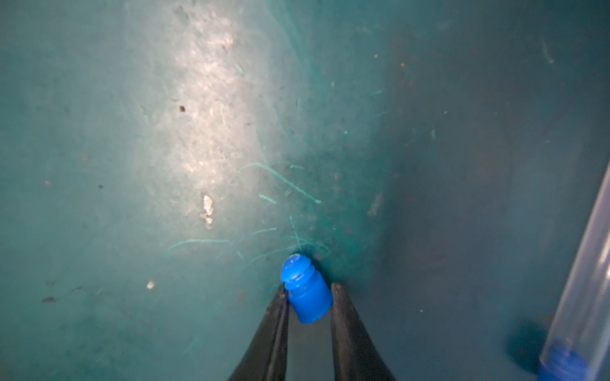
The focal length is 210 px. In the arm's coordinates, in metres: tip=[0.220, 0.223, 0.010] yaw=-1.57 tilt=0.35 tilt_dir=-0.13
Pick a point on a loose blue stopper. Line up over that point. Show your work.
Loose blue stopper: at (307, 296)
Going straight down, the gripper lands at: (306, 299)
Error right in the image ≈ 0.000 m
Error up in the image ≈ 0.008 m
Image right, in the arm's axes = (cos(yaw), sin(yaw)) = (cos(-1.57), sin(-1.57)) = (0.001, -1.000)
Image up, in the arm's axes = (-sin(yaw), cos(yaw)) = (1.000, 0.001)
Move = error right × image right + error up × image up = 0.000 × (0.001, -1.000) + 0.008 × (1.000, 0.001) = (0.008, 0.000) m
Target = tip + move = (0.220, 0.223) + (0.008, 0.000) = (0.228, 0.223) m
Length of the move = √(0.008² + 0.000²) = 0.008 m
Lined up to begin with (within 0.02 m)? 0.008 < 0.02, so yes
